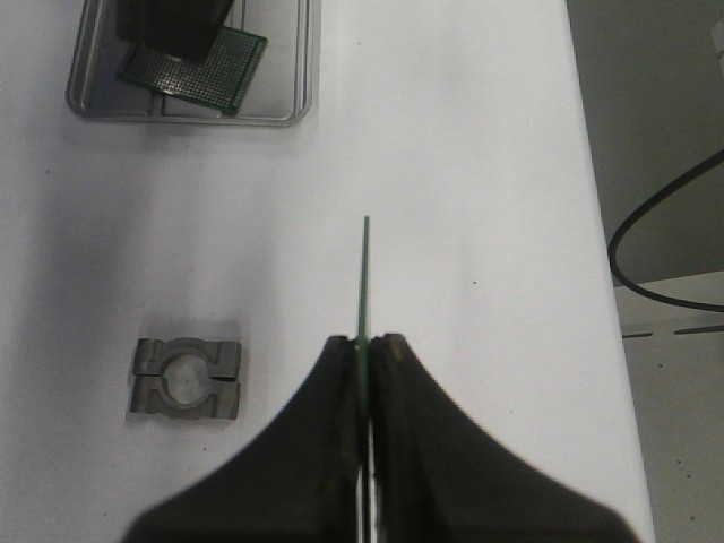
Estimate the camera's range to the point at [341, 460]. approx. 2.9 inches
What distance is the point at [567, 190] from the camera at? approx. 13.4 inches
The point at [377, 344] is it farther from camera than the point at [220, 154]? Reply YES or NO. NO
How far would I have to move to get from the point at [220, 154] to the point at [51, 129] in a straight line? approx. 3.9 inches
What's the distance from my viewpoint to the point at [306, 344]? approx. 11.9 inches
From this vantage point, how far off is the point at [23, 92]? approx. 13.4 inches
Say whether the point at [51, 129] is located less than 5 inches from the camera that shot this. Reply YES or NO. NO
